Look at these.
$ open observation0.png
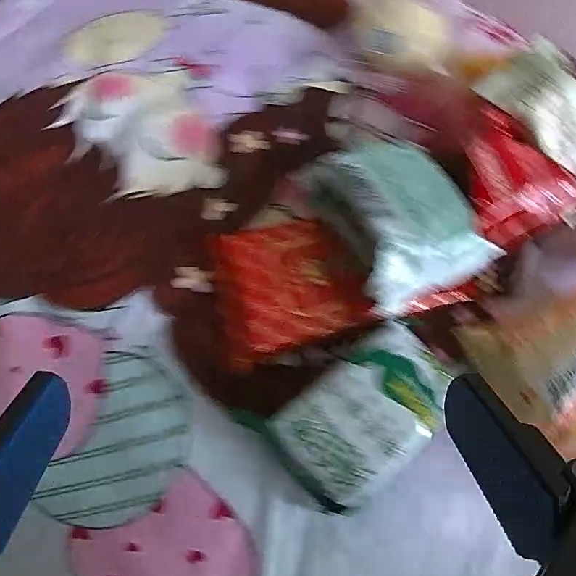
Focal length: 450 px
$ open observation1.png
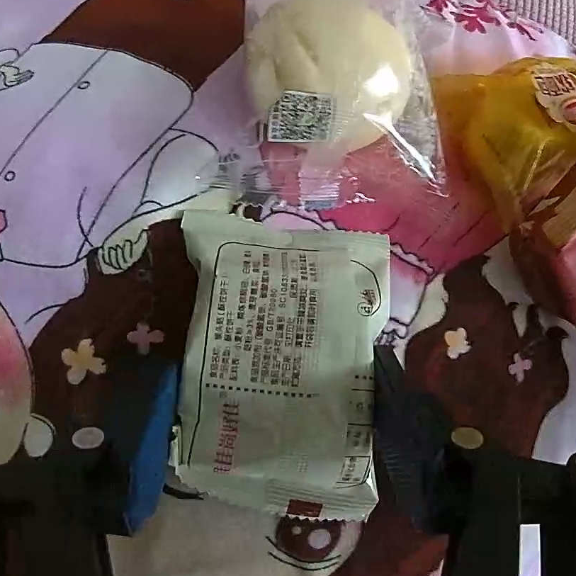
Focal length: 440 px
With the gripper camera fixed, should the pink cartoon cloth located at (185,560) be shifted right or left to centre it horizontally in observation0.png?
right
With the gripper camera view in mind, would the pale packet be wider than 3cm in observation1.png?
yes
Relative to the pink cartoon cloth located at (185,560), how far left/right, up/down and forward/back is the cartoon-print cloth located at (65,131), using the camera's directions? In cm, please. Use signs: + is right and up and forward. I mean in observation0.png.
(-6.9, 16.0, 7.7)
